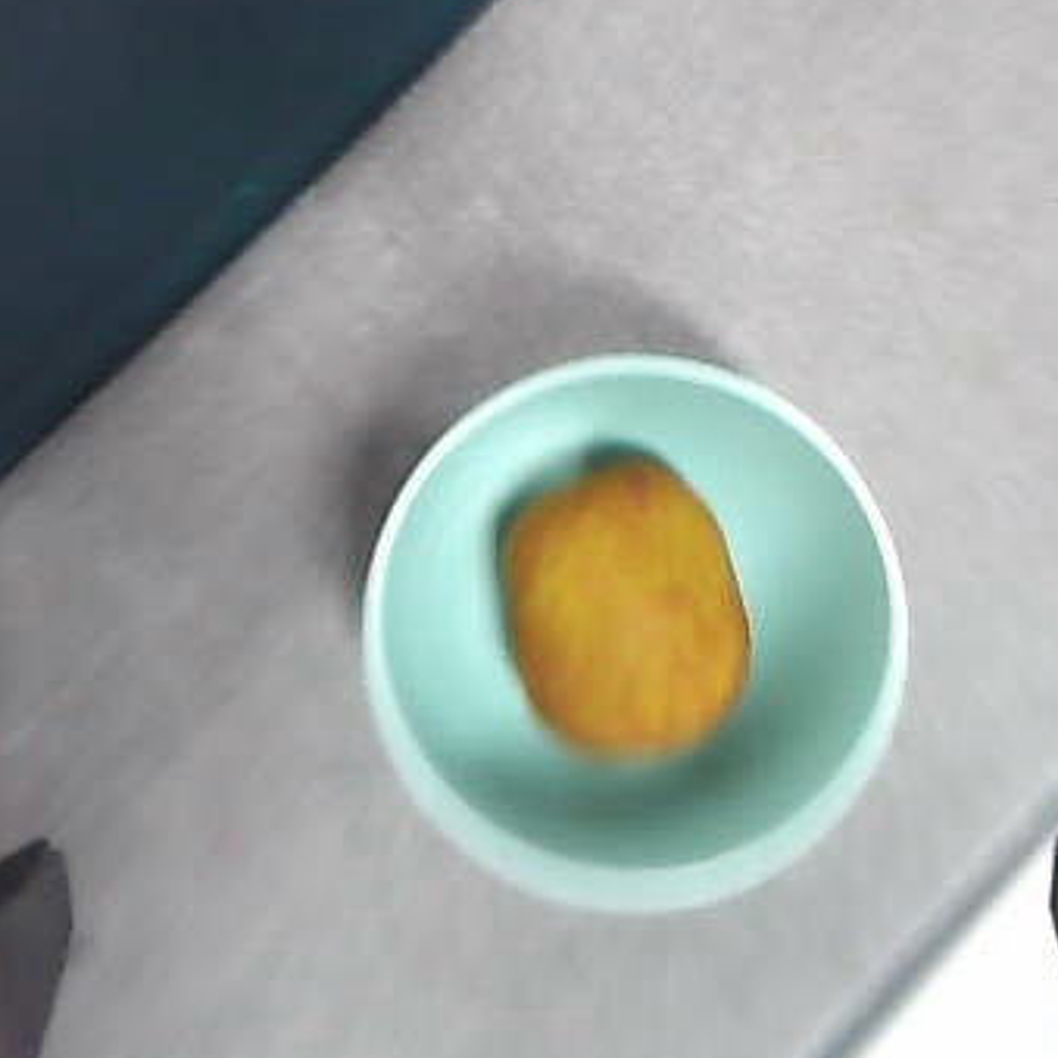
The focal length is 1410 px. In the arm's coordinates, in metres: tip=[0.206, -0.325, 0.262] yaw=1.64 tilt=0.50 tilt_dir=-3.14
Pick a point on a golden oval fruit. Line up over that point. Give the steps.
Golden oval fruit: pixel (628, 607)
Going straight down, the gripper lands at: (543, 784)
Error right in the picture ≈ 0.020 m
Error up in the picture ≈ 0.040 m
Picture right, in the arm's axes = (cos(yaw), sin(yaw)) = (cos(1.64), sin(1.64)) = (-0.069, 0.998)
Picture up, in the arm's axes = (-sin(yaw), cos(yaw)) = (-0.998, -0.069)
Move = error right · picture right + error up · picture up = 0.020 · (-0.069, 0.998) + 0.040 · (-0.998, -0.069) = (-0.041, 0.017) m
Goal = tip + move = (0.206, -0.325) + (-0.041, 0.017) = (0.165, -0.308) m
Length of the move = √((-0.041)² + 0.017²) = 0.044 m
Lined up before the move (within 0.02 m)? 0.044 ≥ 0.02, so no
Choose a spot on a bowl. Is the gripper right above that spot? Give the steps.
Bowl: pixel (435, 722)
Going straight down, the gripper lands at: (543, 784)
Error right in the picture ≈ -0.025 m
Error up in the picture ≈ 0.015 m
Picture right, in the arm's axes = (cos(yaw), sin(yaw)) = (cos(1.64), sin(1.64)) = (-0.069, 0.998)
Picture up, in the arm's axes = (-sin(yaw), cos(yaw)) = (-0.998, -0.069)
Move = error right · picture right + error up · picture up = -0.025 · (-0.069, 0.998) + 0.015 · (-0.998, -0.069) = (-0.013, -0.026) m
Goal = tip + move = (0.206, -0.325) + (-0.013, -0.026) = (0.193, -0.351) m
Length of the move = √((-0.013)² + (-0.026)²) = 0.029 m
Lined up (within 0.02 m)? 0.029 ≥ 0.02, so no
